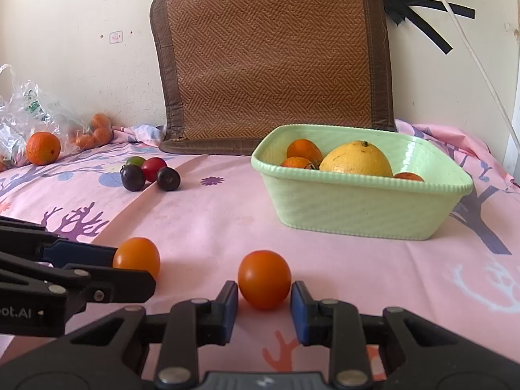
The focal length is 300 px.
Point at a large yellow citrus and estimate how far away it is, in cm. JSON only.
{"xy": [355, 160], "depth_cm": 21.6}
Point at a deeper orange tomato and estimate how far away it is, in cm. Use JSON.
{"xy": [265, 279], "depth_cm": 14.3}
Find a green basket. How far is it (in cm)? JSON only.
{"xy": [363, 206], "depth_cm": 19.9}
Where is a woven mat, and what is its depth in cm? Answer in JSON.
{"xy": [274, 57], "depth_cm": 42.2}
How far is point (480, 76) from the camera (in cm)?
36.9
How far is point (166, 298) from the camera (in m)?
0.167
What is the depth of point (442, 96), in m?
0.406
